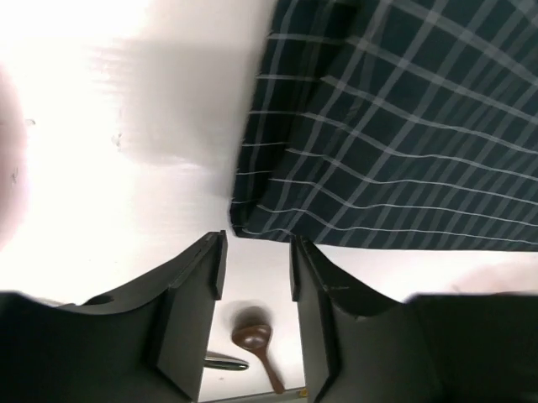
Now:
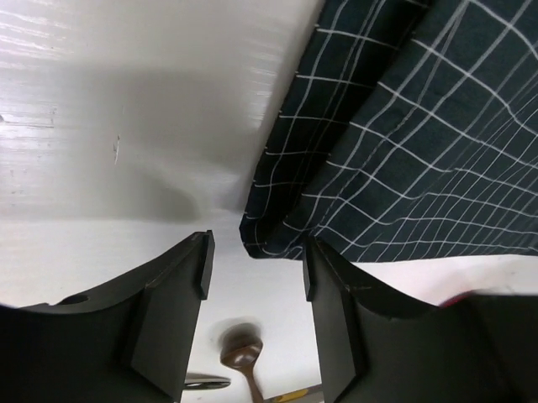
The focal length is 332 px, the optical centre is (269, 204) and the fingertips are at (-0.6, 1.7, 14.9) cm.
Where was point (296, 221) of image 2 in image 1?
[269, 203]
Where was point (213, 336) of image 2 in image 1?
[225, 316]
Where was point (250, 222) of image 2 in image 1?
[238, 207]
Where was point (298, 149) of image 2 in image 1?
[271, 140]
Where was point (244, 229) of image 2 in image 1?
[232, 212]
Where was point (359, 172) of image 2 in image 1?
[324, 158]
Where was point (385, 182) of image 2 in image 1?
[352, 167]
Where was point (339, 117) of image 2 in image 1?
[301, 110]
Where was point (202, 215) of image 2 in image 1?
[198, 200]
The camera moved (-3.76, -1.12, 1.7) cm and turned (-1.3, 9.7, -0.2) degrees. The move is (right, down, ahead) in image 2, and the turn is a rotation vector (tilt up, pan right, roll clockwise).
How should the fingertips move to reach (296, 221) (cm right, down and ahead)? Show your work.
Same point in image 1: (269, 203)
Lens distortion: small
With the camera's turn undone = (269, 203) rotated by (1.3, -9.7, 0.2) degrees = (212, 195)
Parallax in x = 212 − 296 = -84 px
Pixels from centre = 212 − 269 = -57 px
Depth = (focal length × move right − pixels from centre × move ahead) ÷ parallax = (332 × (-3.76) − (-57) × 1.7) ÷ (-84) = (-1248.32 − (-96.9)) ÷ (-84) = -1151.42 ÷ (-84) = 13.7 cm
Right of the camera = (x − centre x) × depth ÷ focal length = (296 − 269) × 13.7 ÷ 332 = 1.1 cm
Down from the camera = (y − centre y) × depth ÷ focal length = (221 − 204) × 13.7 ÷ 332 = 0.7 cm
Offset = (right, down, depth) − fingertips = (1.1, 0.7, 13.7) − (-0.6, 1.7, 14.9) = (1.7, -1.0, -1.2) cm
Would the fingertips close on that exact spot? maybe
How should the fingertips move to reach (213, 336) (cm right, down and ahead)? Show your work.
Same point in image 1: (225, 316)
Lens distortion: small
With the camera's turn undone = (225, 316) rotated by (1.3, -9.7, 0.2) degrees = (166, 311)
Parallax in x = 166 − 213 = -47 px
Pixels from centre = 166 − 269 = -103 px
Depth = (focal length × move right − pixels from centre × move ahead) ÷ parallax = (332 × (-3.76) − (-103) × 1.7) ÷ (-47) = (-1248.32 − (-175.1)) ÷ (-47) = -1073.22 ÷ (-47) = 22.8 cm
Right of the camera = (x − centre x) × depth ÷ focal length = (213 − 269) × 22.8 ÷ 332 = -3.8 cm
Down from the camera = (y − centre y) × depth ÷ focal length = (336 − 204) × 22.8 ÷ 332 = 9.1 cm
Offset = (right, down, depth) − fingertips = (-3.8, 9.1, 22.8) − (-0.6, 1.7, 14.9) = (-3.2, 7.4, 7.9) cm
Would the fingertips close on that exact spot? no
